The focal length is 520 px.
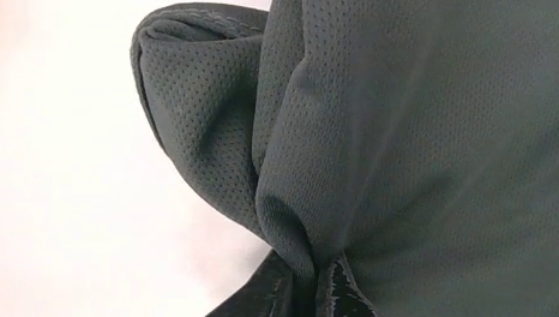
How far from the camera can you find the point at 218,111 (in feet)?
0.375

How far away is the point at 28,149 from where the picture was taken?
250 mm

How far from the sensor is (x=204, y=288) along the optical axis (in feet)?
0.769

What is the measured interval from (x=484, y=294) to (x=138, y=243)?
154 mm

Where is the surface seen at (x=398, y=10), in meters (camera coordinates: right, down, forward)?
(0.025, -0.031, 0.107)

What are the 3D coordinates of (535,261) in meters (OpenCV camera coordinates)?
(0.078, 0.031, 0.148)

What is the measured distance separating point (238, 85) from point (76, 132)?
0.147m

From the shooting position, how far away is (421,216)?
14.0 centimetres

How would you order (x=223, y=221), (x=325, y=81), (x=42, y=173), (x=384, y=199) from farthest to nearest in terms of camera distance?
(x=42, y=173)
(x=223, y=221)
(x=384, y=199)
(x=325, y=81)

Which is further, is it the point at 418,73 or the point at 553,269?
the point at 553,269

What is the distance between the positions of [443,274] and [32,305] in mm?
222

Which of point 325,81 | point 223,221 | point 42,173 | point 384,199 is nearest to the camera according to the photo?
point 325,81

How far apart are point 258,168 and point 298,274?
0.084 ft

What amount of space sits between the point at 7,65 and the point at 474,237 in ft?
0.684

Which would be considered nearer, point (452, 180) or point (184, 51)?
point (184, 51)

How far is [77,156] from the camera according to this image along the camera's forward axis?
0.787 feet

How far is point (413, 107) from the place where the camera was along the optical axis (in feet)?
0.401

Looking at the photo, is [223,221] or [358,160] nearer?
[358,160]

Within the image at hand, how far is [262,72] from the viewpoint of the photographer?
0.369 feet

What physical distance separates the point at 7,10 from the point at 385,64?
18.6cm

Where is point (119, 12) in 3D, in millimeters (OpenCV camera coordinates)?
(-62, -57, 211)

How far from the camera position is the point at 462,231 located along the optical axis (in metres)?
0.145

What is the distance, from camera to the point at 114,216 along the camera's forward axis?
0.794ft
